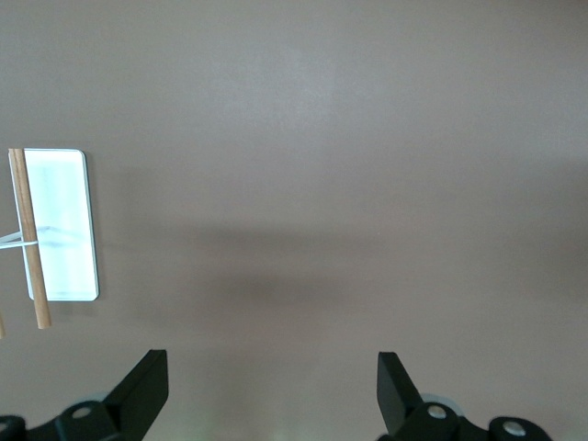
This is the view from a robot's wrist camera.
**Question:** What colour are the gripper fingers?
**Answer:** The gripper fingers are black.

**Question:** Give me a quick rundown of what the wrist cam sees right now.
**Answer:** Mostly a plain, greyish-beige surface with soft shadows and faint reflections. At the left edge there's a pale rounded rectangular panel with a wooden rod in front of it and some thin white pieces. Two dark gripper fingers come in from the bottom.

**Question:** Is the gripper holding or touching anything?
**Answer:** No, nothing between the fingers.

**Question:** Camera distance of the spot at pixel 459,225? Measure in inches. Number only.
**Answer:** 22.4

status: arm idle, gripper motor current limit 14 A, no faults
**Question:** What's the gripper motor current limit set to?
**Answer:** 14 A

